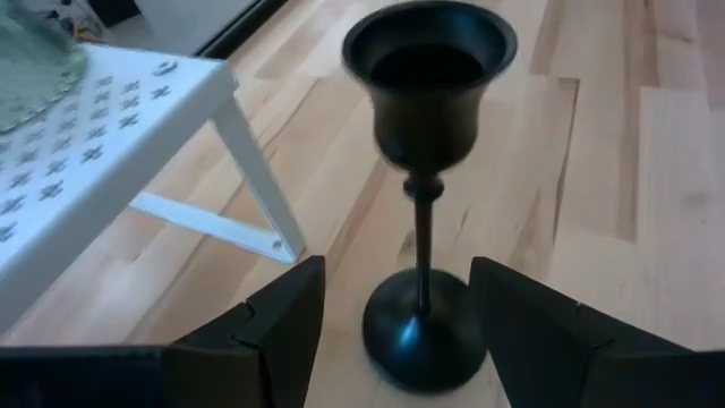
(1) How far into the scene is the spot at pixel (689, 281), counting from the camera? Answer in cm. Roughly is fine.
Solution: Estimated at 20 cm.
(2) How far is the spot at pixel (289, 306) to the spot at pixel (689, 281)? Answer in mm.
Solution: That's roughly 231 mm.
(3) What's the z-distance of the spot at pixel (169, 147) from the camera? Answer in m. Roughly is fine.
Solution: Around 0.12 m.
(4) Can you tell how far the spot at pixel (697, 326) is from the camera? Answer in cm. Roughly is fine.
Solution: About 18 cm from the camera.
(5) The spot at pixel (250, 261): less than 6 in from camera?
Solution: no
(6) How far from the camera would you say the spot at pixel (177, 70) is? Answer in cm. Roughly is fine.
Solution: It's 14 cm away.
